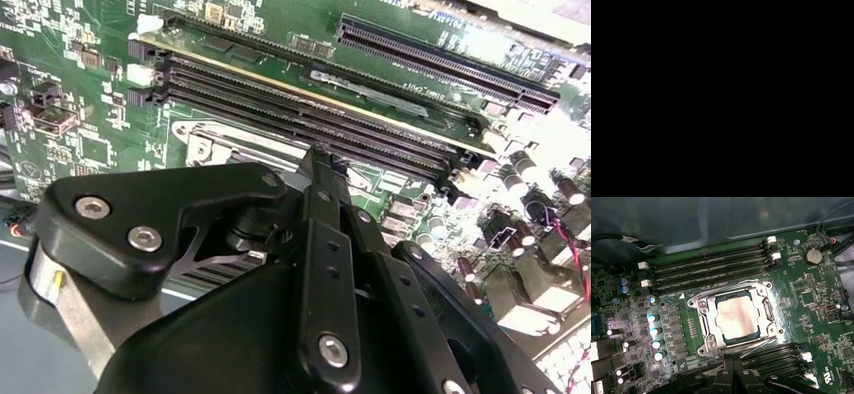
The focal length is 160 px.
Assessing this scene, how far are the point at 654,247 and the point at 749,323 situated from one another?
132 mm

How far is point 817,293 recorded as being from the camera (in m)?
0.20

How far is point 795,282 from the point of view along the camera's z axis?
200 millimetres

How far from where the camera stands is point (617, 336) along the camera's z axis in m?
0.18

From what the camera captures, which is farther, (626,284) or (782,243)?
(782,243)

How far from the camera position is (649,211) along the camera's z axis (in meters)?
0.12

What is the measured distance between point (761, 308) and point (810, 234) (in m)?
0.12

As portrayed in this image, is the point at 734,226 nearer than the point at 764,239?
Yes

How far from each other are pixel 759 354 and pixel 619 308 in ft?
0.55

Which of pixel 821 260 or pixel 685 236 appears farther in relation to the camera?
pixel 821 260

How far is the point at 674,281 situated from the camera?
0.19 meters

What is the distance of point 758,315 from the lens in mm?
184

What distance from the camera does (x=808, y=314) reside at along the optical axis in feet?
0.64

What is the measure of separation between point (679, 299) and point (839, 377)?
0.21m

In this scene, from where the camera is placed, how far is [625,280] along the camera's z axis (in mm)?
178

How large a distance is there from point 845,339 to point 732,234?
18.6 centimetres

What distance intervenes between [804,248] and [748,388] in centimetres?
18.8

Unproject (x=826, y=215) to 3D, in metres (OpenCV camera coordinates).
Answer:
(0.119, -0.093, 0.183)

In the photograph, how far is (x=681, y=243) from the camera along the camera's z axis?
18.4 cm

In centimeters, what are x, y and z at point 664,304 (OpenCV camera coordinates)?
(-6.5, 0.8, 18.6)

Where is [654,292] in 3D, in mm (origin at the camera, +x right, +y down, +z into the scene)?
(-72, -5, 174)
